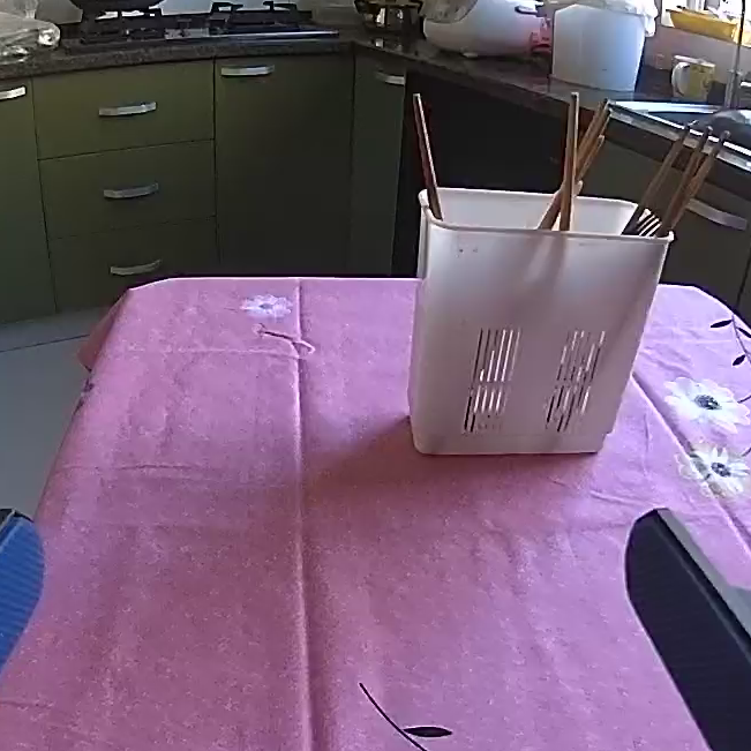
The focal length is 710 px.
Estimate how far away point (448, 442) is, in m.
0.44
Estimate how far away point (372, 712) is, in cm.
28.3
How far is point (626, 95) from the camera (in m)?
1.32
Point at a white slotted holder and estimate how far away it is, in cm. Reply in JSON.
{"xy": [533, 338], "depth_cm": 40.0}
